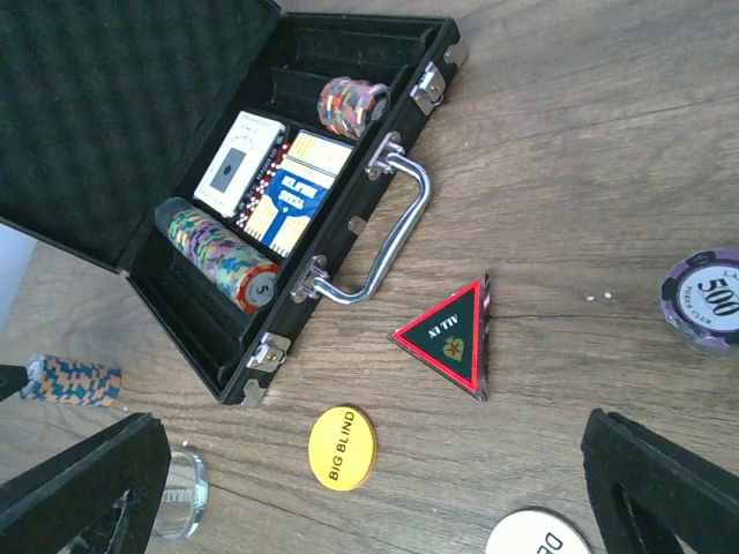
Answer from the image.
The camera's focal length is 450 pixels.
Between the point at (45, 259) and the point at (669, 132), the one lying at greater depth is the point at (45, 259).
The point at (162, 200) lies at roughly 42 cm from the camera.
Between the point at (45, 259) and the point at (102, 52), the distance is 39 cm.
